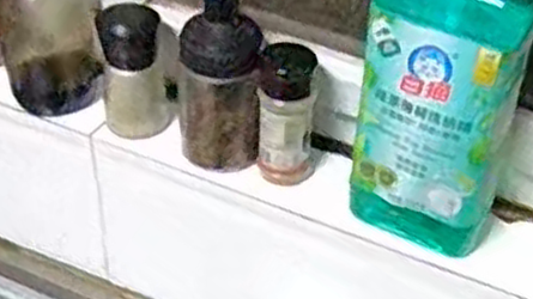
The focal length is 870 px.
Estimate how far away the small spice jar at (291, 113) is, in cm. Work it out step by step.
Edge pixels: (289, 41), (286, 186)
Actual span ≈ 10.4 cm
Apparent span = sqrt((289 - 286)^2 + (186 - 41)^2) = 145 px
Depth = focal length * actual span / apparent span = 870 * 10.4 / 145 = 62.4 cm
